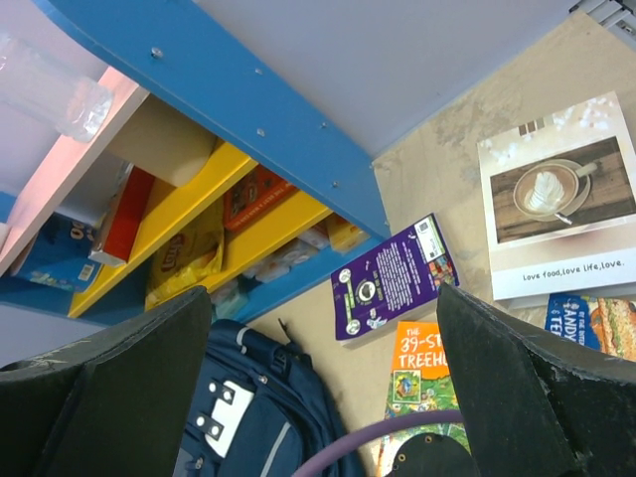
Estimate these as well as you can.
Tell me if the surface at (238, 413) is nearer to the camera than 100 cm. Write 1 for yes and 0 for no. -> 1
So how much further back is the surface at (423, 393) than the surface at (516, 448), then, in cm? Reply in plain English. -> Depth-wise, the surface at (423, 393) exceeds the surface at (516, 448) by 37.9 cm.
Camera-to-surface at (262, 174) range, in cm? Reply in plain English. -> The image puts the surface at (262, 174) at a depth of 61.8 cm.
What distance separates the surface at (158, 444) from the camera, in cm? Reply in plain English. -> In this image, the depth of the surface at (158, 444) is roughly 10.3 cm.
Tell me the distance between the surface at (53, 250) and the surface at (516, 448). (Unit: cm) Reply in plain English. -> The vector from the surface at (53, 250) to the surface at (516, 448) has a length of 68.5 cm.
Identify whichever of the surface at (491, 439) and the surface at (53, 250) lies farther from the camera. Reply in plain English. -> Of the surface at (491, 439) and the surface at (53, 250), the one farther from the camera is the surface at (53, 250).
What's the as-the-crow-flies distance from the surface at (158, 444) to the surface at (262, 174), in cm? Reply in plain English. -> A string stretched from the surface at (158, 444) to the surface at (262, 174) would measure 54.4 cm.
